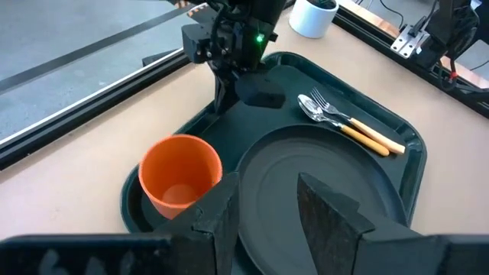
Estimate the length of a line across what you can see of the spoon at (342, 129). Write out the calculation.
Physical span: about 18.4 cm
Endpoints: (297, 99), (383, 156)
Span in the image = sqrt((383 - 297)^2 + (156 - 99)^2) = 103 px
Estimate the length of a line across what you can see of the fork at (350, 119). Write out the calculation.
Physical span: about 19.8 cm
Endpoints: (310, 93), (401, 153)
Span in the image = sqrt((401 - 310)^2 + (153 - 93)^2) = 109 px
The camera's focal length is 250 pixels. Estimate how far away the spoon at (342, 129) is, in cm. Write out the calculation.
Depth = focal length * physical span / span in the image = 250 * 18.4 / 103 = 44.7 cm
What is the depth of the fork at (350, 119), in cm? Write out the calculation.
Depth = focal length * physical span / span in the image = 250 * 19.8 / 109 = 45.4 cm
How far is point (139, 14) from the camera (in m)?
1.865
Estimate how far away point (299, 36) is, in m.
0.606
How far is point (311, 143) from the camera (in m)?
0.424
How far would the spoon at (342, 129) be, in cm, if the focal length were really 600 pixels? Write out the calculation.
Depth = focal length * physical span / span in the image = 600 * 18.4 / 103 = 107.2 cm
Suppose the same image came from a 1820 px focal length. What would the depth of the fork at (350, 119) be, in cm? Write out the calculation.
Depth = focal length * physical span / span in the image = 1820 * 19.8 / 109 = 330.6 cm
